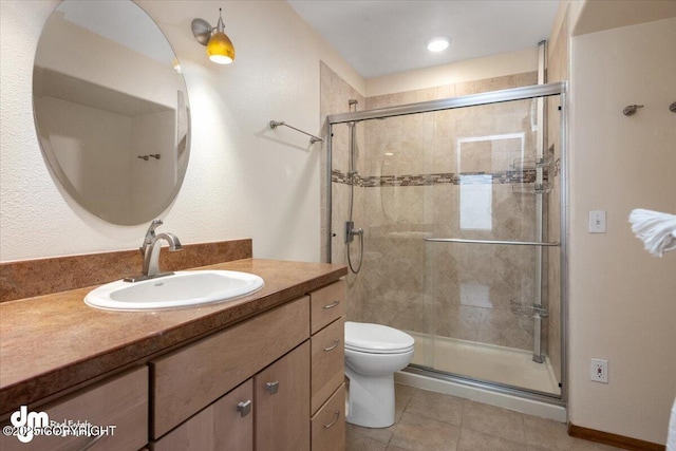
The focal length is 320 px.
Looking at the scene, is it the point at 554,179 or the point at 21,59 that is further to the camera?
the point at 554,179

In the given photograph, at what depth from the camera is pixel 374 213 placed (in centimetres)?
271

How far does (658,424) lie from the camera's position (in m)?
1.57

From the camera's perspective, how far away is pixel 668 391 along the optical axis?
155 cm

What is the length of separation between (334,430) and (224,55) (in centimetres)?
162

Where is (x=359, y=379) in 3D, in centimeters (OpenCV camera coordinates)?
(12, 86, 181)

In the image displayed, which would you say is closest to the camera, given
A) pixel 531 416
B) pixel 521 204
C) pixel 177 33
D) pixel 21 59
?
pixel 21 59

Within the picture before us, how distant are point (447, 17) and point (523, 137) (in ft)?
3.17

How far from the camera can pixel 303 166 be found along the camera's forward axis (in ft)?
7.27

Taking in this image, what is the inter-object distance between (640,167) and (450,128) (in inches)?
44.4

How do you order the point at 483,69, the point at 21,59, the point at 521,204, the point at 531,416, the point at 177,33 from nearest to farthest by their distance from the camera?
the point at 21,59, the point at 177,33, the point at 531,416, the point at 521,204, the point at 483,69

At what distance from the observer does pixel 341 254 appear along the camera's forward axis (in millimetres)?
2602

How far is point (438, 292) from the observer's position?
2557 millimetres

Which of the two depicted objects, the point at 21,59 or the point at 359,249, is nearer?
the point at 21,59

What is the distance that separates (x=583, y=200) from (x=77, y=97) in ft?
7.29

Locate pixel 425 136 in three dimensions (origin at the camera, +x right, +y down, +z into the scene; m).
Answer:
(0.66, -0.68, 2.46)

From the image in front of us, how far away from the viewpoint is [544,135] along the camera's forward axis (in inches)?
84.2

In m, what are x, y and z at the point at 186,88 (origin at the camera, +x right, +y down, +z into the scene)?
(-0.64, -0.58, 1.37)

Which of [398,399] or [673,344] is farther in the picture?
[398,399]

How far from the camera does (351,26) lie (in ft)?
7.52

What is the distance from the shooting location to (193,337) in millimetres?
717

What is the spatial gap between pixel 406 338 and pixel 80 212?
164cm

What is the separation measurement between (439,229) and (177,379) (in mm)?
2147
